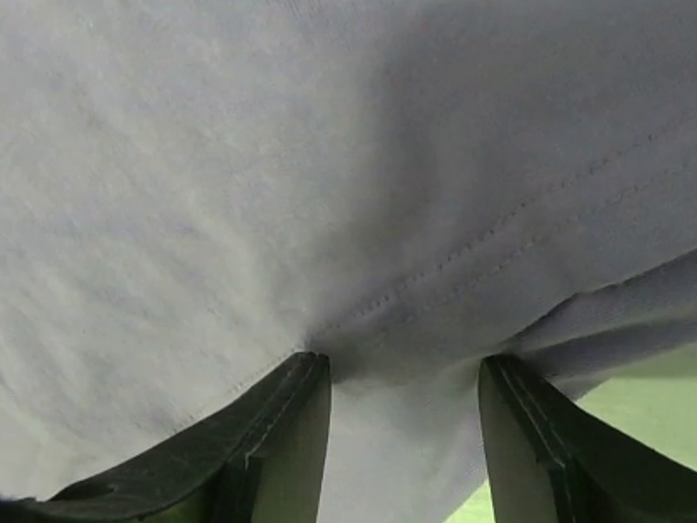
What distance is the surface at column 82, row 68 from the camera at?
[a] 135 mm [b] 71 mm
a
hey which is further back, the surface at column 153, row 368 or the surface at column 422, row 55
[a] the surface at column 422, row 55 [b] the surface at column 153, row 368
b
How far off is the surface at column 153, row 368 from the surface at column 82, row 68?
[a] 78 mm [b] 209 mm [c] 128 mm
a
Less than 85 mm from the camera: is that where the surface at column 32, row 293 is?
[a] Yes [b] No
b
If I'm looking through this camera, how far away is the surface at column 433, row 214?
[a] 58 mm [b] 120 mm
b
